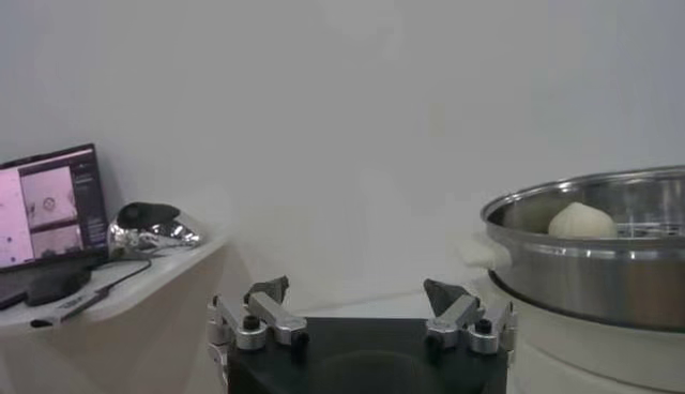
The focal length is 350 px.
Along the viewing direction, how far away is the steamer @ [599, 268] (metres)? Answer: I'd estimate 0.274 metres.
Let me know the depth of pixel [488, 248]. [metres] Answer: Approximately 0.371 metres.
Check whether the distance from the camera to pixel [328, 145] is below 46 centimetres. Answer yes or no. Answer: no
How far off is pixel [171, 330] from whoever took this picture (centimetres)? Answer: Close to 84.3 centimetres.
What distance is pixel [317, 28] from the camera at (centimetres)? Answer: Depth: 71.9 centimetres.
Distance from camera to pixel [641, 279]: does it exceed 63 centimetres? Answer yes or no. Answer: no
